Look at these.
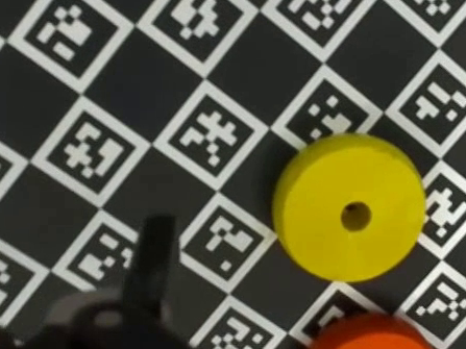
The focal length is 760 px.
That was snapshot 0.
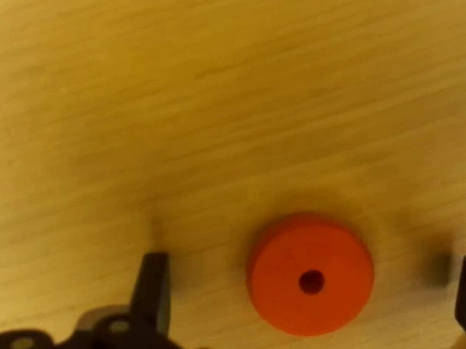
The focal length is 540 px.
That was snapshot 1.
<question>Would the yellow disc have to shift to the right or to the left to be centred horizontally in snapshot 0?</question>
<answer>left</answer>
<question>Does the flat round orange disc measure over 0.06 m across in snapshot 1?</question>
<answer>No.</answer>
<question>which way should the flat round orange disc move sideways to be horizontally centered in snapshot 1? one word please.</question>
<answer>left</answer>
